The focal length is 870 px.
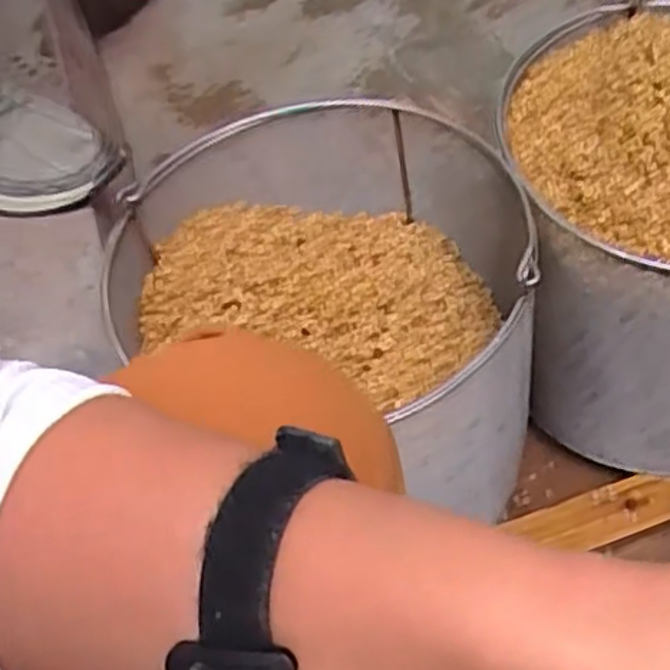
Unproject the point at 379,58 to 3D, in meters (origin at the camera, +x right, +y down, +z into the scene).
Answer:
(0.061, -0.380, 1.177)

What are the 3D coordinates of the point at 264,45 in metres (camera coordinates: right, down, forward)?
(-0.099, -0.415, 1.243)

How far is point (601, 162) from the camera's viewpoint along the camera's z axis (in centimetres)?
58.8

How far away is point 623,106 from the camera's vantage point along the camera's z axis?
1.927ft

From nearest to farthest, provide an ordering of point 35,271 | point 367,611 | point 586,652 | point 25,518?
point 586,652, point 367,611, point 25,518, point 35,271

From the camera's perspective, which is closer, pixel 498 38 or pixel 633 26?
pixel 633 26

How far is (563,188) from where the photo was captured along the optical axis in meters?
0.609

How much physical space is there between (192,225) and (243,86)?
0.529 metres

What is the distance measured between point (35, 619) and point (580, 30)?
1.998 feet

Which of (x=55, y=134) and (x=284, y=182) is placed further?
(x=284, y=182)

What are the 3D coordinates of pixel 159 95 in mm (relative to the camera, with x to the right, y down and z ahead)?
(-235, -326, 1197)

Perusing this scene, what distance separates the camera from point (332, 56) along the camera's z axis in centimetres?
116.1

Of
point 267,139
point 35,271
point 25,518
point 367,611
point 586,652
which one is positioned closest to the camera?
point 586,652

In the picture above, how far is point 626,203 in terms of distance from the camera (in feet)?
1.887

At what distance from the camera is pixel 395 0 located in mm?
1246

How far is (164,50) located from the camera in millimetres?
1207

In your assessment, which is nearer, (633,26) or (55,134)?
(633,26)

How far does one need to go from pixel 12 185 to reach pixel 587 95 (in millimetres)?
479

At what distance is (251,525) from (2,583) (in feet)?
0.251

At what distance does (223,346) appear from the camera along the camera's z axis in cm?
36.5

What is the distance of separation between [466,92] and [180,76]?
0.386 m

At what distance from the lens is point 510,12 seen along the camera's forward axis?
120.3cm

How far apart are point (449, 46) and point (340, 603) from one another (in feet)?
3.401
